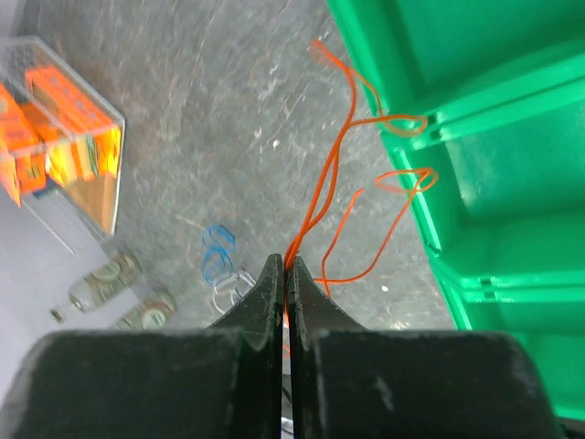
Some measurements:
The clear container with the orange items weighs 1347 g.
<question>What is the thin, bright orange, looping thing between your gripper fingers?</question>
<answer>It is a thin orange cord or cable.</answer>
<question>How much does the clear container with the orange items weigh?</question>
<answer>It weighs 1347 g.</answer>
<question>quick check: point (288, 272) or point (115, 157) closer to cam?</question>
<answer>Point (288, 272).</answer>
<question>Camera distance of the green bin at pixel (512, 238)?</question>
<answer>27.0 cm.</answer>
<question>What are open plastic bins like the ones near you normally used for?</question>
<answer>Storing and sorting items</answer>
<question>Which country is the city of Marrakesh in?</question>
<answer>Morocco</answer>
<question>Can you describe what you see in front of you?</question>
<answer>My black gripper is holding a tangled orange cord above a speckled grey surface. Green bins line the right side, and on the left there is a clear container with orange and yellow items next to a couple of glass bottles. A small loop of blue cord and some white cord also lie on the surface.</answer>
